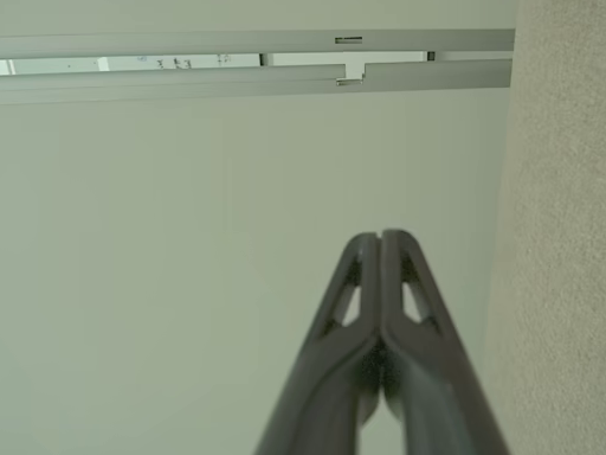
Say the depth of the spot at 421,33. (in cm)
72.6 cm
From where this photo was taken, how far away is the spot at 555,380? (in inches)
13.2 in
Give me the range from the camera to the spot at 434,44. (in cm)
72.9 cm
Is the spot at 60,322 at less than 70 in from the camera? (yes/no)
yes
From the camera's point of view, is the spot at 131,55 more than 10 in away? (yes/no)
yes
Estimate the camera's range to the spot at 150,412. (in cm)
98.2 cm
